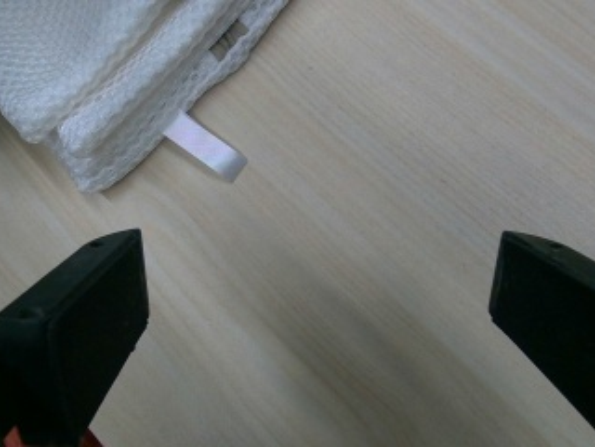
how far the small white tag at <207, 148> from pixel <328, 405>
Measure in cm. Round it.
Close to 10 cm.

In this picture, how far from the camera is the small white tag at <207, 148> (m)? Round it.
It's about 0.15 m away.

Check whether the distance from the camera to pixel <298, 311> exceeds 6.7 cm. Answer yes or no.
Yes

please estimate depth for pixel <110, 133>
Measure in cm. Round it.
15 cm or so.

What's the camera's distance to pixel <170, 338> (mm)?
Roughly 145 mm from the viewpoint.

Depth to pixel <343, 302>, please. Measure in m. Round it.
Close to 0.14 m.

